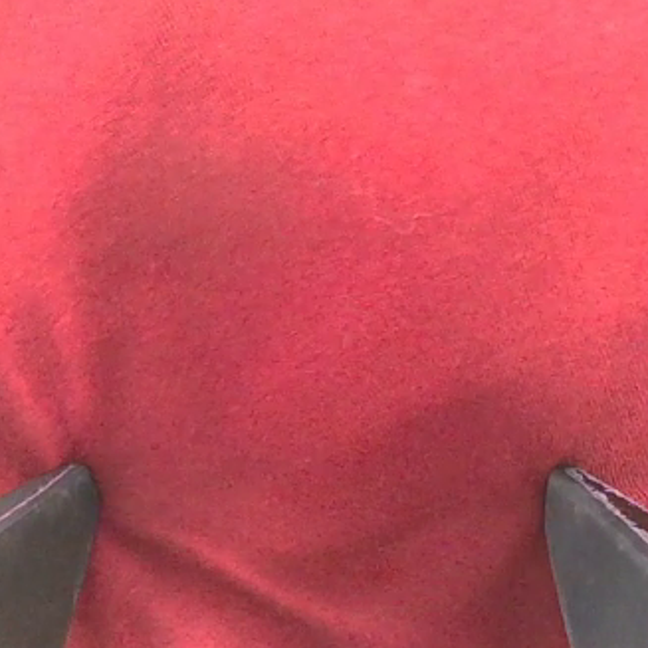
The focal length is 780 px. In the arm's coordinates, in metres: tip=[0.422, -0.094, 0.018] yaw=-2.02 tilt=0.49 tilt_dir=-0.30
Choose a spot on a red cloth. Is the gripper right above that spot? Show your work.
Red cloth: at (345, 228)
Spot straight below the gripper: (314, 480)
Error right in the picture ≈ 0.006 m
Error up in the picture ≈ 0.048 m
Picture right, in the arm's axes = (cos(yaw), sin(yaw)) = (cos(-2.02), sin(-2.02)) = (-0.434, -0.901)
Picture up, in the arm's axes = (-sin(yaw), cos(yaw)) = (0.901, -0.434)
Move = error right × picture right + error up × picture up = 0.006 × (-0.434, -0.901) + 0.048 × (0.901, -0.434) = (0.041, -0.026) m
Goal = tip + move = (0.422, -0.094) + (0.041, -0.026) = (0.463, -0.120) m
Distance to move = √(0.041² + (-0.026)²) = 0.049 m
Lined up (within 0.02 m)? 0.049 ≥ 0.02, so no
